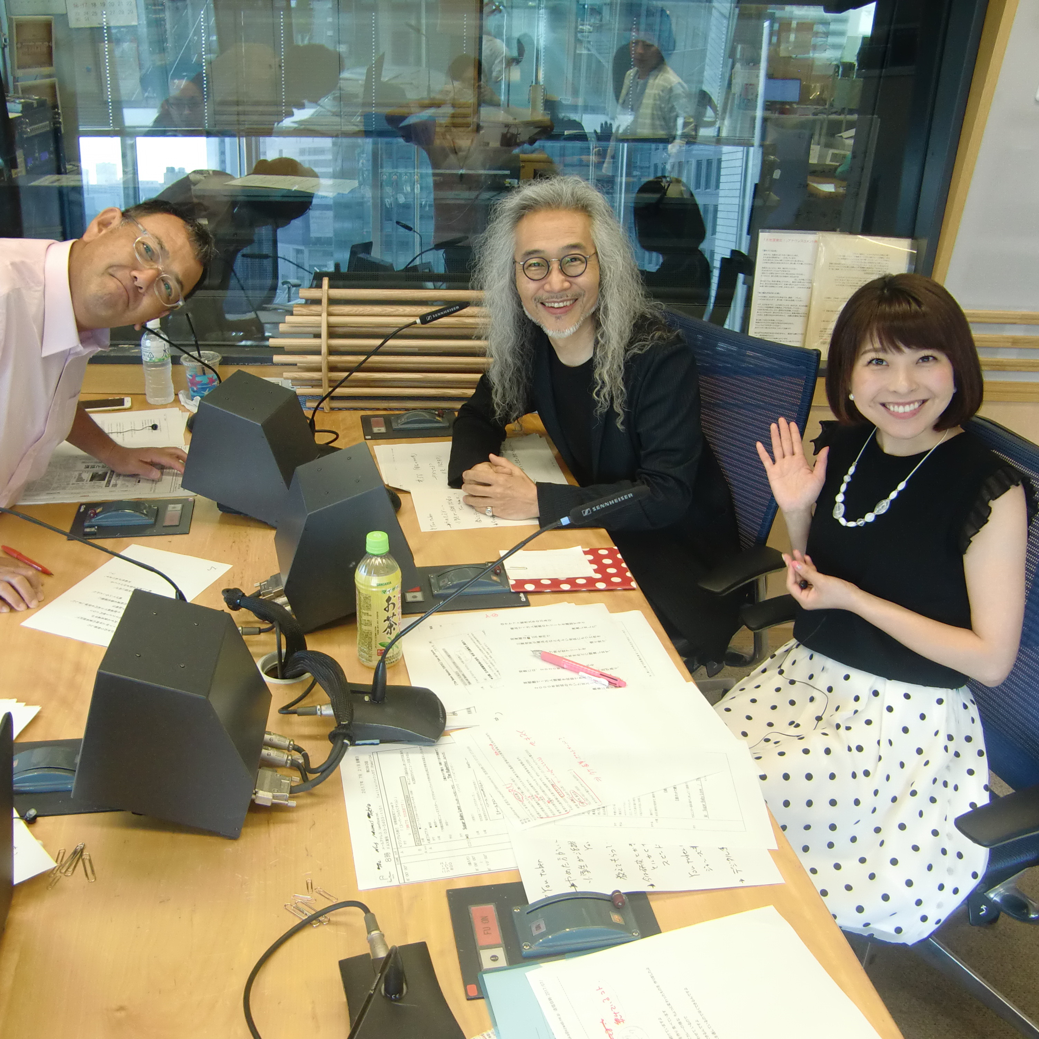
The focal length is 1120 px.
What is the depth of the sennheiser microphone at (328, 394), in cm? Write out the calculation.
Edges: (310, 429), (465, 301)
Real size parallel to the image plane ≈ 41.8 cm
Apparent size = √((465 − 310)² + (429 − 301)²) = 201 px
Distance from the camera = focal length × real size / apparent size = 1120 × 41.8 / 201 = 232.9 cm
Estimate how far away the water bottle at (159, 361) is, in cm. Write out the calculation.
Edges: (152, 319), (161, 404)
Real size parallel to the image plane ≈ 20.4 cm
Apparent size = √((161 − 152)² + (404 − 319)²) = 85 px
Distance from the camera = focal length × real size / apparent size = 1120 × 20.4 / 85 = 268.8 cm
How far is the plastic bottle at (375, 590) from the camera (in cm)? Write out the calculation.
Edges: (374, 531), (374, 665)
Real size parallel to the image plane ≈ 20.0 cm
Apparent size = 665 − 531 = 134 px
Distance from the camera = focal length × real size / apparent size = 1120 × 20.0 / 134 = 167.2 cm
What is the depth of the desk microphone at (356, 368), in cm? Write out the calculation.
Edges: (311, 430), (466, 301)
Real size parallel to the image plane ≈ 42.0 cm
Apparent size = √((466 − 311)² + (430 − 301)²) = 202 px
Distance from the camera = focal length × real size / apparent size = 1120 × 42.0 / 202 = 232.9 cm
